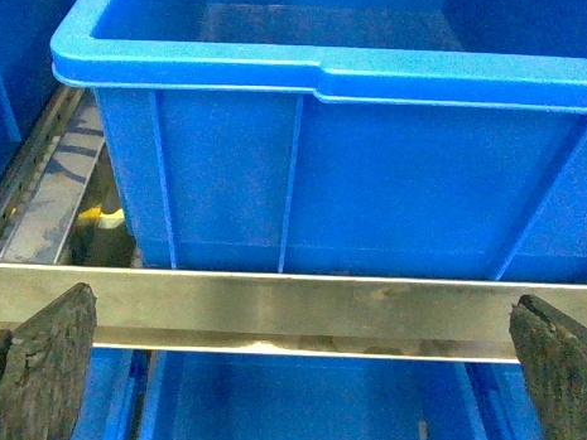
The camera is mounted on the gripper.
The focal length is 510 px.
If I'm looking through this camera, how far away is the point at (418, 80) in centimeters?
19.7 cm.
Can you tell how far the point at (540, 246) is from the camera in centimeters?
30.3 cm.
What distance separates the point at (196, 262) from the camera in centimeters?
30.8 cm.
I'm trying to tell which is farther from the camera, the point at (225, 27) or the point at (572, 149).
The point at (225, 27).
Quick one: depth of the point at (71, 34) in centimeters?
20.6 cm.
